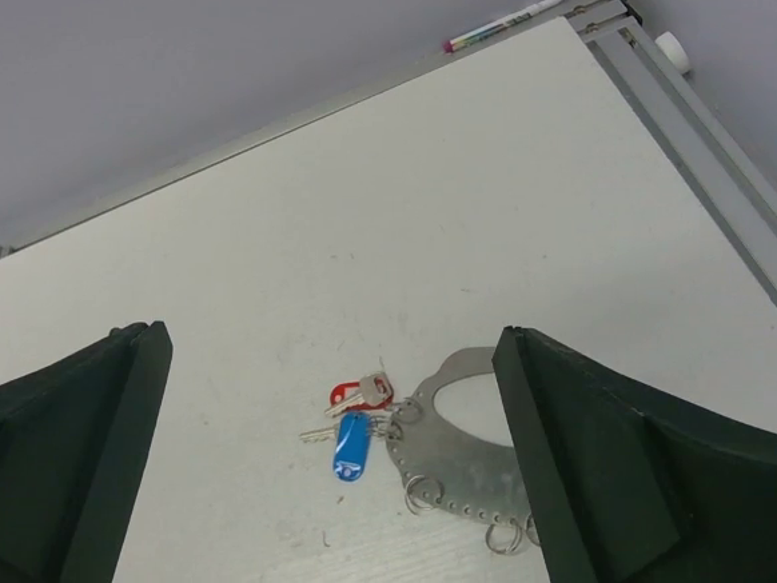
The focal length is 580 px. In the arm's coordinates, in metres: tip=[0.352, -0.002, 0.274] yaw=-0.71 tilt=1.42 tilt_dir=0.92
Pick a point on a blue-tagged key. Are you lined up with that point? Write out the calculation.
Blue-tagged key: at (353, 443)
Spot straight below the gripper: (486, 495)
Offset right in the image ≈ -0.089 m
Offset up in the image ≈ 0.039 m
Image right, in the arm's axes = (cos(yaw), sin(yaw)) = (cos(-0.71), sin(-0.71)) = (0.758, -0.652)
Image up, in the arm's axes = (-sin(yaw), cos(yaw)) = (0.652, 0.758)
Move = offset right × image right + offset up × image up = -0.089 × (0.758, -0.652) + 0.039 × (0.652, 0.758) = (-0.042, 0.088) m
Target = tip + move = (0.352, -0.002) + (-0.042, 0.088) = (0.310, 0.086) m
Length of the move = √((-0.042)² + 0.088²) = 0.098 m
Lined up (within 0.02 m)? 0.098 ≥ 0.02, so no
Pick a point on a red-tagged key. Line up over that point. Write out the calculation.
Red-tagged key: at (345, 388)
Spot straight below the gripper: (486, 495)
Offset right in the image ≈ -0.097 m
Offset up in the image ≈ 0.082 m
Image right, in the arm's axes = (cos(yaw), sin(yaw)) = (cos(-0.71), sin(-0.71)) = (0.758, -0.652)
Image up, in the arm's axes = (-sin(yaw), cos(yaw)) = (0.652, 0.758)
Move = offset right × image right + offset up × image up = -0.097 × (0.758, -0.652) + 0.082 × (0.652, 0.758) = (-0.020, 0.125) m
Target = tip + move = (0.352, -0.002) + (-0.020, 0.125) = (0.332, 0.123) m
Length of the move = √((-0.020)² + 0.125²) = 0.127 m
Lined up before the move (within 0.02 m)? 0.127 ≥ 0.02, so no
